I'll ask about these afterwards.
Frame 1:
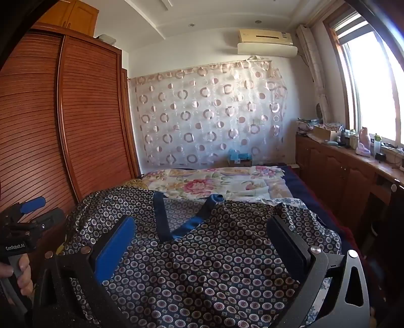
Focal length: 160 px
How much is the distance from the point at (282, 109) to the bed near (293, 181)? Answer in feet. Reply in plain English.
Straight line: 4.1 feet.
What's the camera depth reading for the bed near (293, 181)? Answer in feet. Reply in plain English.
Depth: 3.7 feet.
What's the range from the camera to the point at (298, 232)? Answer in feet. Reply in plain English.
Looks like 1.0 feet.
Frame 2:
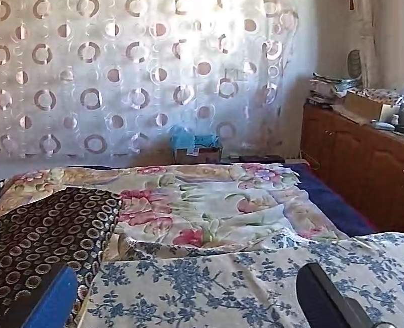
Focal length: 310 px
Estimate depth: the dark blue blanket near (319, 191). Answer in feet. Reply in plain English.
Somewhere near 4.4 feet.
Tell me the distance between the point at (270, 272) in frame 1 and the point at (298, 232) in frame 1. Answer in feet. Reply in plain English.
About 0.5 feet.
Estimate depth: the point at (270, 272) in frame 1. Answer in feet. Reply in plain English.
Looks like 0.7 feet.
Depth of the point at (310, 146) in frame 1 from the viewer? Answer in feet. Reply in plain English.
The point at (310, 146) in frame 1 sits about 5.2 feet away.
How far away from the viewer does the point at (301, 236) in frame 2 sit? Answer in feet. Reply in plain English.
I'd estimate 3.2 feet.
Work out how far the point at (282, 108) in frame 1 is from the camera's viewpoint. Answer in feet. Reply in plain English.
Estimated at 6.0 feet.
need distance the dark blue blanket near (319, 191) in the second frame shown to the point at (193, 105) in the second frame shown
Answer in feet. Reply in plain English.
~3.6 feet
